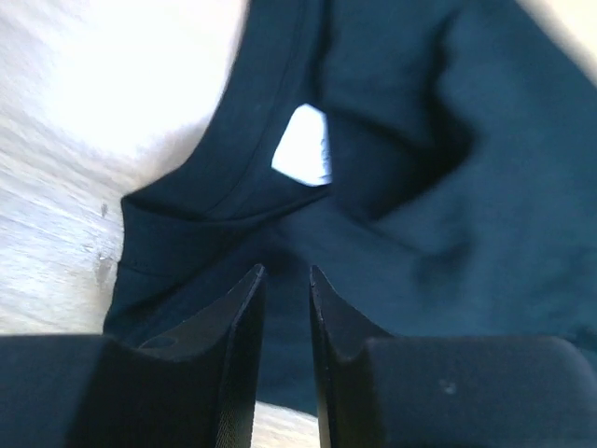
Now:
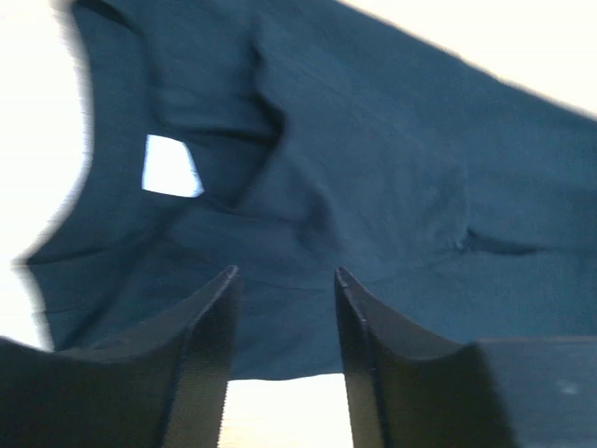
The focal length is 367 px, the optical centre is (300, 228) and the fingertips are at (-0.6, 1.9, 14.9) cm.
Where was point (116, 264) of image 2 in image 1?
[215, 241]
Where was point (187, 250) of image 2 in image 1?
[292, 250]
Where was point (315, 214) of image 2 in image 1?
[452, 253]
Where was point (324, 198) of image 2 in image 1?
[473, 240]
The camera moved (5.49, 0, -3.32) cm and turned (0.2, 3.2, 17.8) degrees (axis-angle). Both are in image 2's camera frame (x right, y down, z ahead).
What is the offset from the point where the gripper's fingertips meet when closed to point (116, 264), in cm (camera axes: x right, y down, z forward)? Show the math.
Match in image 1: (215, 241)
Lens distortion: small
With the camera's turn undone = (215, 241) rotated by (-0.2, -3.2, -17.8) degrees = (202, 271)
Parallax in x = 202 - 116 = 86 px
Pixels from centre = 202 - 300 = -98 px
Depth = (focal length * move right - pixels from centre * move ahead) / parallax = (367 * 5.49 - (-98) * (-3.32)) / 86 = (2014.83 - 325.36) / 86 = 1689.47 / 86 = 19.6 cm
Right of the camera = (x - centre x) * depth / focal length = (116 - 300) * 19.6 / 367 = -9.8 cm
Down from the camera = (y - centre y) * depth / focal length = (264 - 228) * 19.6 / 367 = 1.9 cm
From the fingertips = (right, down, depth) - fingertips = (-9.8, 1.9, 19.6) - (-0.6, 1.9, 14.9) = (-9.2, 0.0, 4.7) cm
Between the fingers? no
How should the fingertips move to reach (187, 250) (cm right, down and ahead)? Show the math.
Match in image 1: (292, 250)
Lens distortion: small
With the camera's turn undone = (292, 250) rotated by (-0.2, -3.2, -17.8) degrees = (279, 256)
Parallax in x = 279 - 187 = 92 px
Pixels from centre = 279 - 300 = -21 px
Depth = (focal length * move right - pixels from centre * move ahead) / parallax = (367 * 5.49 - (-21) * (-3.32)) / 92 = (2014.83 - 69.72) / 92 = 1945.11 / 92 = 21.1 cm
Right of the camera = (x - centre x) * depth / focal length = (187 - 300) * 21.1 / 367 = -6.5 cm
Down from the camera = (y - centre y) * depth / focal length = (250 - 228) * 21.1 / 367 = 1.3 cm
From the fingertips = (right, down, depth) - fingertips = (-6.5, 1.3, 21.1) - (-0.6, 1.9, 14.9) = (-5.9, -0.6, 6.2) cm
Between the fingers? no
